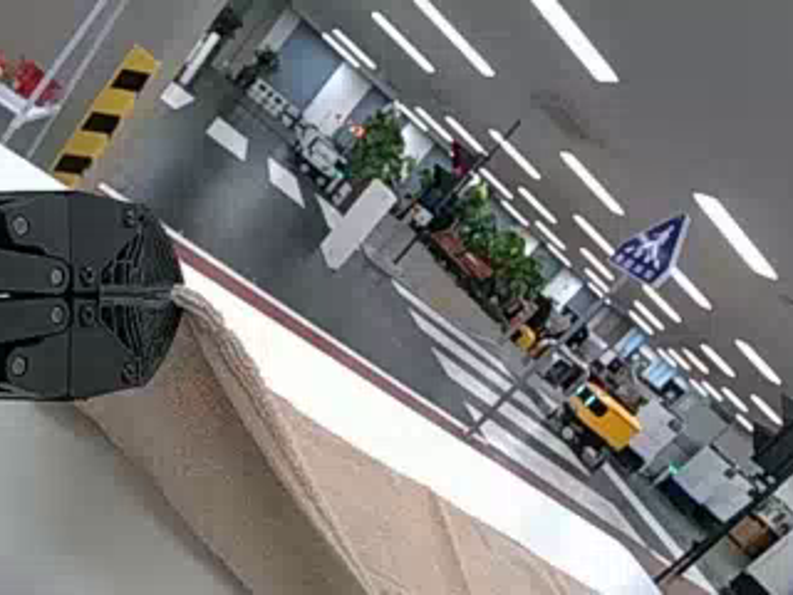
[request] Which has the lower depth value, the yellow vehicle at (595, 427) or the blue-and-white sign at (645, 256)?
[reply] blue-and-white sign
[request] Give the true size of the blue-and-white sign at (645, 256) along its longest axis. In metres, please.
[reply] 0.47
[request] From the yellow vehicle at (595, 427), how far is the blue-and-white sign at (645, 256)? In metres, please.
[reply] 3.21
